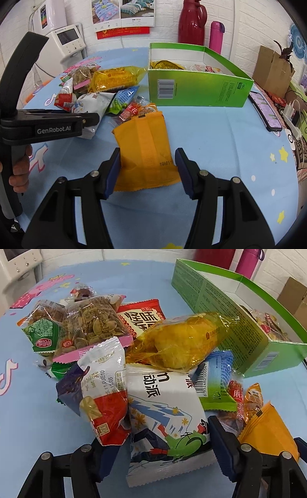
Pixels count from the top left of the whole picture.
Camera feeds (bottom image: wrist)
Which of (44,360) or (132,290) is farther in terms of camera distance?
(132,290)

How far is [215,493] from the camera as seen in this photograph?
3.59 inches

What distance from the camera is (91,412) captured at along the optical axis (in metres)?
0.074

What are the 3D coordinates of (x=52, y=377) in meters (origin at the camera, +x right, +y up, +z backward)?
(-0.106, -0.003, -0.132)

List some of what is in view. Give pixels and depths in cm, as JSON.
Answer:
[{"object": "white packet", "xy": [165, 418], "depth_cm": 9.6}]

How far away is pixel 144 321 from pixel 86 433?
12.9 cm

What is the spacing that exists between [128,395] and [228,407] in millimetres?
87

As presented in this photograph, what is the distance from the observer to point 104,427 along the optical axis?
7.6cm

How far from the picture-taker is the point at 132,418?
0.319 ft

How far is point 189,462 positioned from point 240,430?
0.061m

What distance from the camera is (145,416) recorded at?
0.095 m

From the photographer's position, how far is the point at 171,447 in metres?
0.089

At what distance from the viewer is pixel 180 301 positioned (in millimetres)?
263

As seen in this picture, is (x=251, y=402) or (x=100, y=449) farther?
(x=251, y=402)

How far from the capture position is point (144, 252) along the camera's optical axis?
0.443 metres

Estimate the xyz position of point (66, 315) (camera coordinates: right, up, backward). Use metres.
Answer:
(-0.080, 0.052, -0.112)

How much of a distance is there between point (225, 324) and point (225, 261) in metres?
0.439

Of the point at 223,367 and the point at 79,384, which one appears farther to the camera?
the point at 223,367
